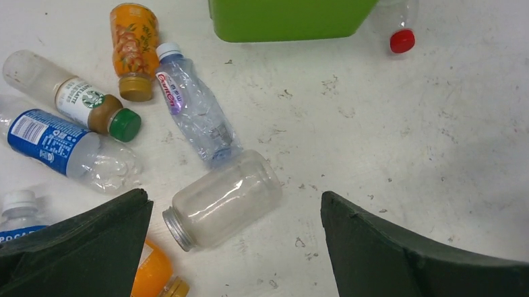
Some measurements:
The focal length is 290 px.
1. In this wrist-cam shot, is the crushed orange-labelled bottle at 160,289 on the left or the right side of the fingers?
Left for the crushed orange-labelled bottle at 160,289.
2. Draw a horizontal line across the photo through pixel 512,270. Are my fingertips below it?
No.
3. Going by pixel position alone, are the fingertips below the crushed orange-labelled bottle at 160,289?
No.
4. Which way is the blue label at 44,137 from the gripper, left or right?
Left for the blue label at 44,137.
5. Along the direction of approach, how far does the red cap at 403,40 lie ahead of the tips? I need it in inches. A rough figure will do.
Approximately 12 in.
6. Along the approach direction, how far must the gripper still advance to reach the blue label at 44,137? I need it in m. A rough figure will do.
0.14 m or so.
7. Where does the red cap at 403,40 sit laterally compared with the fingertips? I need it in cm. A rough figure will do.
23 cm right, roughly.
